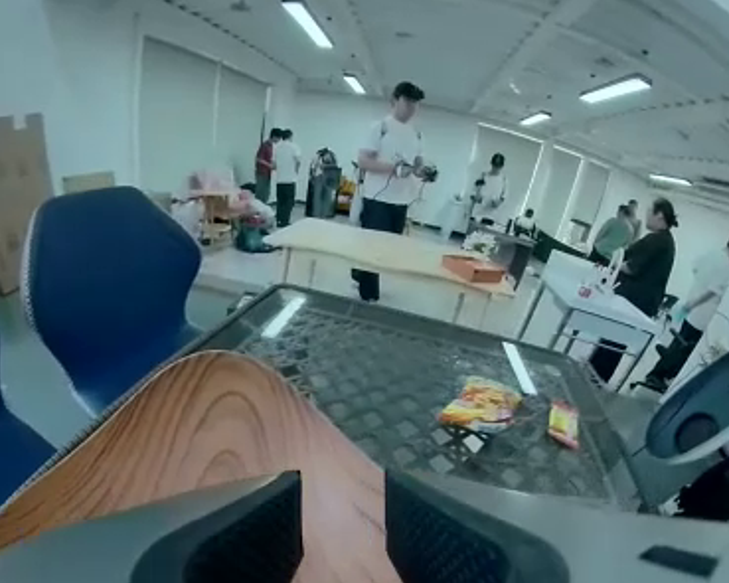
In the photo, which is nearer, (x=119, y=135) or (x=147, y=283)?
(x=147, y=283)

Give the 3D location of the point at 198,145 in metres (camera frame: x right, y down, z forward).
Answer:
(-2.349, -2.180, 3.797)

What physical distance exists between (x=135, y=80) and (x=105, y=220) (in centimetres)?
339.4

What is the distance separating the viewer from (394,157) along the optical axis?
7.120 ft

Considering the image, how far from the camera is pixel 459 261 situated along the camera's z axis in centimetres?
160.1

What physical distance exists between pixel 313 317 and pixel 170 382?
32.9 cm

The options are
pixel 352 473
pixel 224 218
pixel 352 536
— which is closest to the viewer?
pixel 352 536

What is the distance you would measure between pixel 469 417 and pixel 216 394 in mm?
261

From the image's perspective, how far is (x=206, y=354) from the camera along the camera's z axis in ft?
0.698

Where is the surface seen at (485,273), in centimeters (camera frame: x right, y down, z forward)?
(63.7, -10.2, 153.8)

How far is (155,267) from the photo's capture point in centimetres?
62.6

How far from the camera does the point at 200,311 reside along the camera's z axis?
5.619 ft

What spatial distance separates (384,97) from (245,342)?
21.722 ft

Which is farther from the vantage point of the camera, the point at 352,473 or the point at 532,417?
the point at 532,417

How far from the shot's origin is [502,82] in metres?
3.777

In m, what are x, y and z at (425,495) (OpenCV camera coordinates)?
(0.018, 0.056, 0.071)

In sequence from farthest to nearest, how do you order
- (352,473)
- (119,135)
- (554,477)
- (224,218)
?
1. (224,218)
2. (119,135)
3. (554,477)
4. (352,473)

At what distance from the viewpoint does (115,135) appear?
2365mm

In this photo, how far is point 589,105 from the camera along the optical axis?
3.512m

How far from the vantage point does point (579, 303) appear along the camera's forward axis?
1477mm

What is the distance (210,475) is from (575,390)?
21.22 inches

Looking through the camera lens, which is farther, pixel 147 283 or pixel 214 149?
pixel 214 149

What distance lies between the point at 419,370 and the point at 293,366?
186mm
